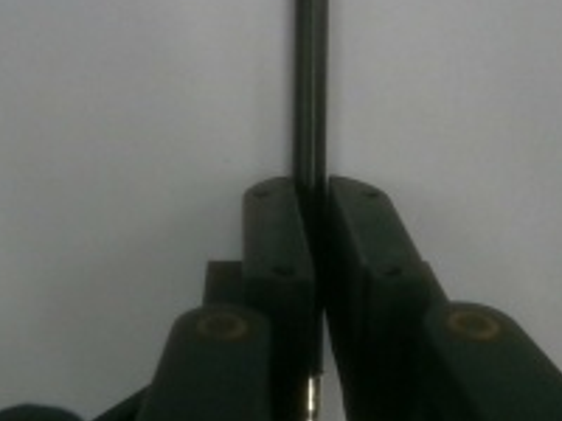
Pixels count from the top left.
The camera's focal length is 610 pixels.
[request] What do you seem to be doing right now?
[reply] I seem to be gripping a slender rod-like object between my fingers.
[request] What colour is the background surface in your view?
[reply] Light grey
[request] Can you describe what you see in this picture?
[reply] Two dark gripper fingers are closed around a thin, dark rod-like object with a shiny part near its lower end, against a plain pale background.
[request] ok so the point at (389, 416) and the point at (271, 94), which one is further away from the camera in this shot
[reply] the point at (271, 94)
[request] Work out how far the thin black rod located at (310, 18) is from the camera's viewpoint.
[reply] 0.108 m
